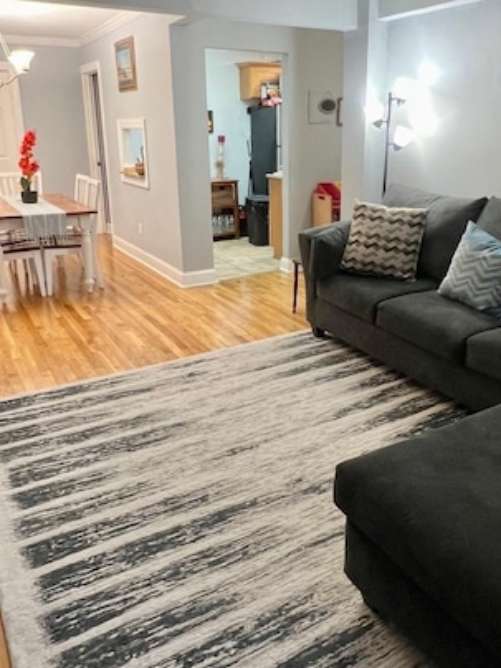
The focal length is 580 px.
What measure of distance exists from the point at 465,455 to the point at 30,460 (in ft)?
6.22

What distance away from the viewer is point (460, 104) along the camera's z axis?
12.6 ft

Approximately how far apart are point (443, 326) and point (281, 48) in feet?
11.4

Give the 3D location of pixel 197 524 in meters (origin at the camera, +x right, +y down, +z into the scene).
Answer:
(-0.19, 0.70, 2.24)

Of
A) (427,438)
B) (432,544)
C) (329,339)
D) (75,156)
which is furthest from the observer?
(75,156)

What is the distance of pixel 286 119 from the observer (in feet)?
17.6

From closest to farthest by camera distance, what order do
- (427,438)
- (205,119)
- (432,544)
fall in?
(432,544) < (427,438) < (205,119)

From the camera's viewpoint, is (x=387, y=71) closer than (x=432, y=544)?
No

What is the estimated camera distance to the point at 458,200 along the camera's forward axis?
3642 mm

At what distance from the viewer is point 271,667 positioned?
5.50 ft

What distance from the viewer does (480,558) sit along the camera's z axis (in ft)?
4.48

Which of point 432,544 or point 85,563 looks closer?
point 432,544

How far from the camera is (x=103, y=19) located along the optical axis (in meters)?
5.59

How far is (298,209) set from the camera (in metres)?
5.65

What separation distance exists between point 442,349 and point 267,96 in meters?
5.43

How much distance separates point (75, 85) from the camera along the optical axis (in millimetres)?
7351

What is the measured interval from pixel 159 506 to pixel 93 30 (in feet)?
18.8

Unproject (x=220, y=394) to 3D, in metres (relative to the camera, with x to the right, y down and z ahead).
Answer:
(-0.15, 0.32, 3.24)

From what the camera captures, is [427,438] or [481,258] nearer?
[427,438]

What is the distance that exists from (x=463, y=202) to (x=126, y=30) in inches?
150

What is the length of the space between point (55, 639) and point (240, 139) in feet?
23.6

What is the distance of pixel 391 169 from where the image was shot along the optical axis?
4509 mm

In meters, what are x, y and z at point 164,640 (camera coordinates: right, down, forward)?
(-0.24, 0.89, 1.78)
